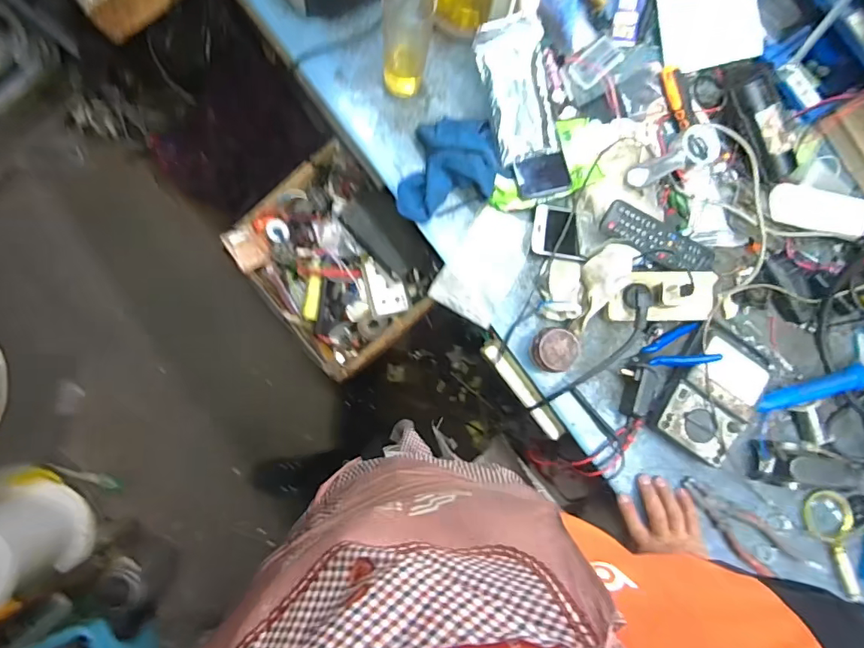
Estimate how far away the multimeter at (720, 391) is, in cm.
70.6
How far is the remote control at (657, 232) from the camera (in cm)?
70.6
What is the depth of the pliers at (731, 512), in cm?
71.3
